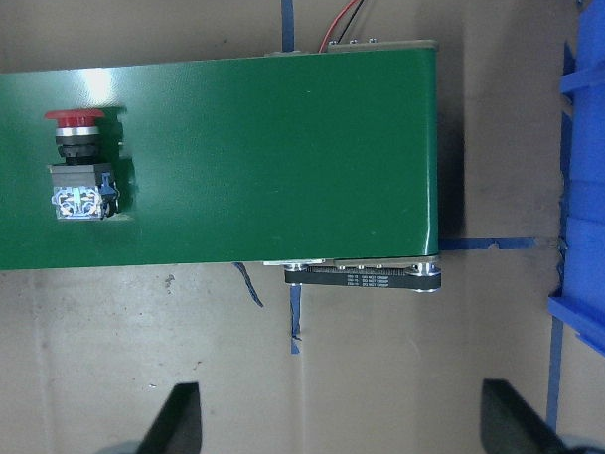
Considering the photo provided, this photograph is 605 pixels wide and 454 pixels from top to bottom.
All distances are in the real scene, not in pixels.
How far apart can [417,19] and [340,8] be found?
0.216 feet

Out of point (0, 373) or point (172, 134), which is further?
point (0, 373)

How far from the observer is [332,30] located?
392 mm

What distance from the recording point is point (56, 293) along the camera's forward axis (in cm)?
44.0

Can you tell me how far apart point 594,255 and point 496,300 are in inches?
3.64

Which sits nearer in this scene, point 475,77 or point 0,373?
point 475,77

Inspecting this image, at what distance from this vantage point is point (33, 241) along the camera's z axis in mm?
356

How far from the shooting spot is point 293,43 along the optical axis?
0.396m

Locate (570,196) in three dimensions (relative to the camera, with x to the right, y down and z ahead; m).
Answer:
(0.231, -0.027, 0.397)

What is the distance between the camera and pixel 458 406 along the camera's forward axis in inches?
17.17

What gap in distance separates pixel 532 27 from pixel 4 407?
0.607 m

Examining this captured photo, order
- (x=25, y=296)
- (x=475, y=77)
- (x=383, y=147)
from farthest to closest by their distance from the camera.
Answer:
(x=25, y=296)
(x=475, y=77)
(x=383, y=147)

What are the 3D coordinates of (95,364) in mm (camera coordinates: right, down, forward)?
(-200, 133, 448)

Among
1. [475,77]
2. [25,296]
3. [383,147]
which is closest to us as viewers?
[383,147]

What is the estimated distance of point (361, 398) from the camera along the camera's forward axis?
0.440 metres

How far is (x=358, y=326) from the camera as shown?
1.412 feet

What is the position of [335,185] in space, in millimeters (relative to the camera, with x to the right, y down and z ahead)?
(24, -31, 341)

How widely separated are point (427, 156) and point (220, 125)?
153 mm

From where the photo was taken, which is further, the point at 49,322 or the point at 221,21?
the point at 49,322

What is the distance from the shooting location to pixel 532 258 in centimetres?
41.3

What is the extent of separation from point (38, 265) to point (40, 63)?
185 mm

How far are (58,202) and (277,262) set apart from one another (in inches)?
6.55

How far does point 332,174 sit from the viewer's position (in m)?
0.341
